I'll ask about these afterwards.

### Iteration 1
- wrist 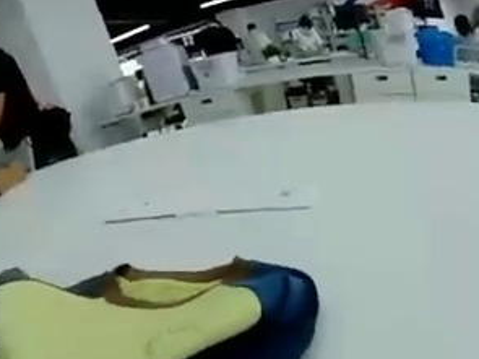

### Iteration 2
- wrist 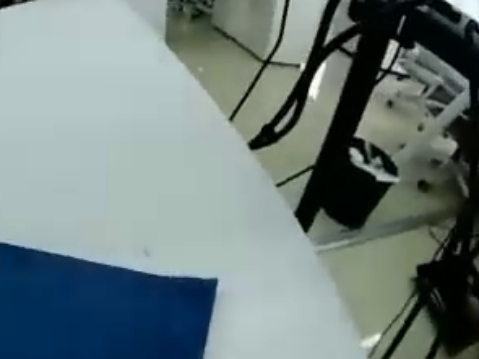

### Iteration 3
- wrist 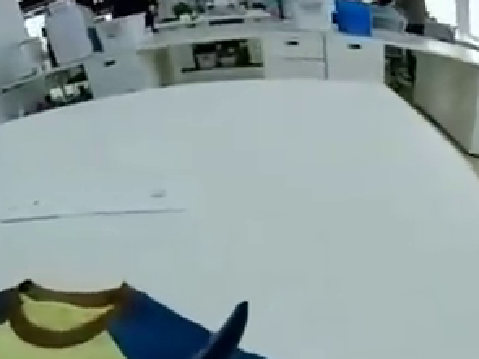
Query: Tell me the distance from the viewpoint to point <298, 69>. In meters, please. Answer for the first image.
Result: roughly 2.663 metres
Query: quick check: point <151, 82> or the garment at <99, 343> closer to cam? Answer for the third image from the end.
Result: the garment at <99, 343>

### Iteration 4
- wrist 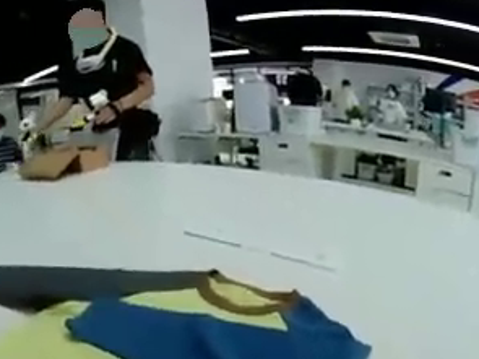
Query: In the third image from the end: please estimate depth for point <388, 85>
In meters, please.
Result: roughly 3.066 metres
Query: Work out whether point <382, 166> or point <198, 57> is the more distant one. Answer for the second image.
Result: point <198, 57>
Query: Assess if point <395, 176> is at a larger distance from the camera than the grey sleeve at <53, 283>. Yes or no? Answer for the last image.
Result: yes
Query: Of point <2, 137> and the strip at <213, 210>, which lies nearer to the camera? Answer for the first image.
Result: the strip at <213, 210>
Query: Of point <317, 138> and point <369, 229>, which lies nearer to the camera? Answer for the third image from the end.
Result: point <369, 229>
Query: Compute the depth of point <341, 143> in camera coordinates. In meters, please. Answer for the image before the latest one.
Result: roughly 0.525 metres
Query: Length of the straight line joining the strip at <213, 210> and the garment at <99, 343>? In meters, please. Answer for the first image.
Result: roughly 0.279 metres
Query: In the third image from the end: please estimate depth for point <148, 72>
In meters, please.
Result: roughly 0.327 metres
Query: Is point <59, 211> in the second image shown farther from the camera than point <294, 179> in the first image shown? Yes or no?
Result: no
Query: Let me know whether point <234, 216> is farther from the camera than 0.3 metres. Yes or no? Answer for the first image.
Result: yes
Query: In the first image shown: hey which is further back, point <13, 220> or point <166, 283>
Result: point <13, 220>
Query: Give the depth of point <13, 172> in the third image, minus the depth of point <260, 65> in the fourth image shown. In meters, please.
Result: -5.426 metres
